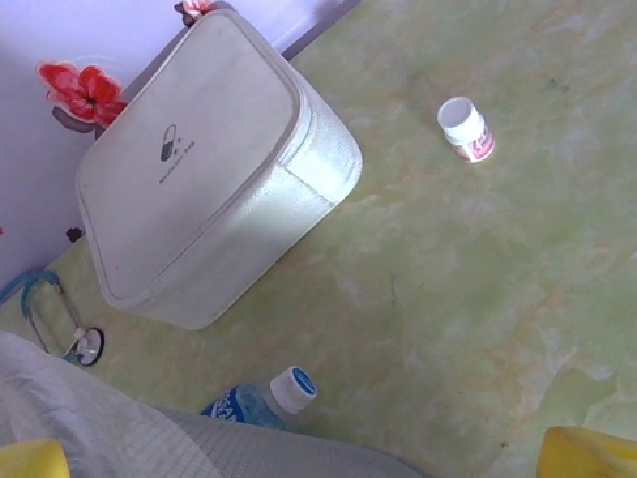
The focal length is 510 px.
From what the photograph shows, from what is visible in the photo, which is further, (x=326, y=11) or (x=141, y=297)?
(x=326, y=11)

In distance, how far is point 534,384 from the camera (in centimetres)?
32.2

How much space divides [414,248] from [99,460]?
0.320 metres

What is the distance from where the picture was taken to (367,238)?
16.84 inches

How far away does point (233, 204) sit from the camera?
40.4 centimetres

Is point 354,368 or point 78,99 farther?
point 78,99

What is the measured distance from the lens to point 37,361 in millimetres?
136

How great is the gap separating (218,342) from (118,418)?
35.5 cm

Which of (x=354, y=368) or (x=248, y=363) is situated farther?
(x=248, y=363)

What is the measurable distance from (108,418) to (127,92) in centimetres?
51.3

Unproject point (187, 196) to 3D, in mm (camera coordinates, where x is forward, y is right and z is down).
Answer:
(433, -113, -36)

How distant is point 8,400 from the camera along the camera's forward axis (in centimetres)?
13.1

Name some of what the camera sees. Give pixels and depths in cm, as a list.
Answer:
- blue-labelled bottle (259,402): 37.7 cm

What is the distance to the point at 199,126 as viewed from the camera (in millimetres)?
457

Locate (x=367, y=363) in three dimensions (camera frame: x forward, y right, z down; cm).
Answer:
(38.8, 3.7, 9.5)

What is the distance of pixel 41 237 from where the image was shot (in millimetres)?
700

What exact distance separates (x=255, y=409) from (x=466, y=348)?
15.9cm

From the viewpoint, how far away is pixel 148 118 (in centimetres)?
51.2
